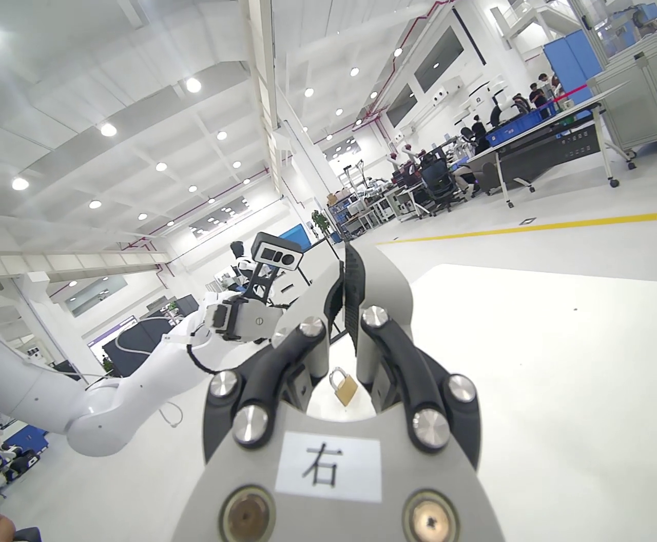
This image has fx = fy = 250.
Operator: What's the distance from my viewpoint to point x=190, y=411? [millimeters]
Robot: ~3108 millimeters.
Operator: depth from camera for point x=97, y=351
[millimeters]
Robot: ~4973 millimeters.
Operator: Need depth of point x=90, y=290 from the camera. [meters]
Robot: ~5.263 meters.
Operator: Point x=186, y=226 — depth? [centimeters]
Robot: ~648.5 centimeters.
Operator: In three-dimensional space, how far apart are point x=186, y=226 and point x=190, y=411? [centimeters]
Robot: ~481.4 centimeters.
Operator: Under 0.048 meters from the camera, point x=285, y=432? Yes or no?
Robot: No.
